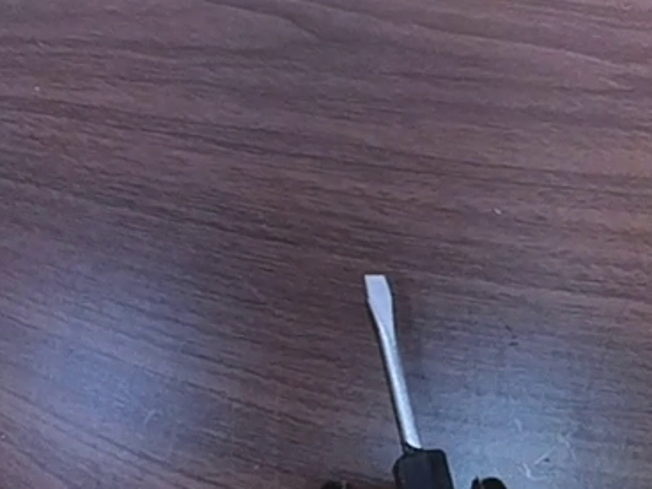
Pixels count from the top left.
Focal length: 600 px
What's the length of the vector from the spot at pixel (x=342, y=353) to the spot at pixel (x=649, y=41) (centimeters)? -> about 15.9 cm
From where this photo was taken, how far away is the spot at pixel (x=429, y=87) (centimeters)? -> about 19.7 cm
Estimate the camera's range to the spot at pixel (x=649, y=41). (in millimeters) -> about 192 mm
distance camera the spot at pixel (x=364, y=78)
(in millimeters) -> about 203 mm
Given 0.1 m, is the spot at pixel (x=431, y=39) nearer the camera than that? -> no
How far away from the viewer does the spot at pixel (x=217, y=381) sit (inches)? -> about 6.4 in
